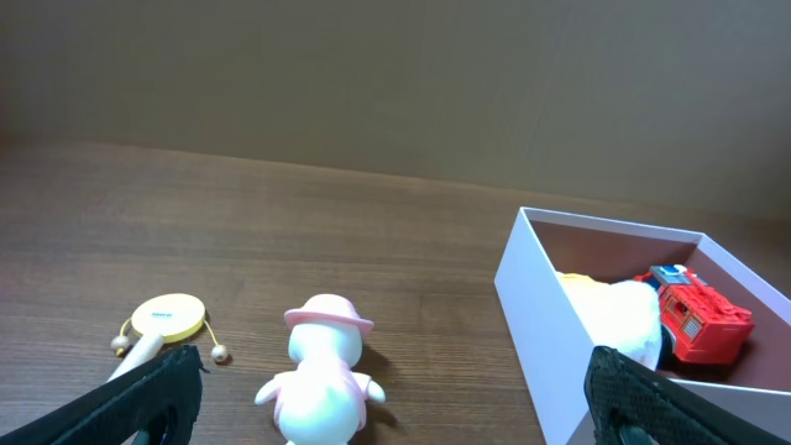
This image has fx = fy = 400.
From the tips of the fingers, how far is it to the red fire truck? Roughly is fine. 33 cm.
